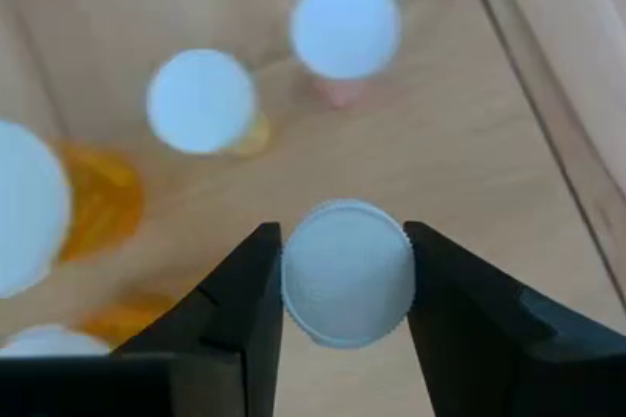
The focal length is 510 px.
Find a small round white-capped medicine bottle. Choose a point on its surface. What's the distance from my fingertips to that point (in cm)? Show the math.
Where the fingertips would meet: pixel (353, 249), depth ≈ 10.9 cm
Small round white-capped medicine bottle: pixel (348, 274), depth ≈ 9.5 cm
Ahead = object depth − fingertip depth = 9.5 − 10.9 = -1.4 cm
Right of the fingertips ≈ -0.2 cm
Down from the fingertips ≈ 0.2 cm
Total distance = √(ahead² + right² + down²) = √((-1.4)² + (-0.2)² + 0.2²) = 1.4 cm
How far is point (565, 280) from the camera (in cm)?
17.8
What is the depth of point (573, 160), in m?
0.22
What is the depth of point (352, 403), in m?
0.18
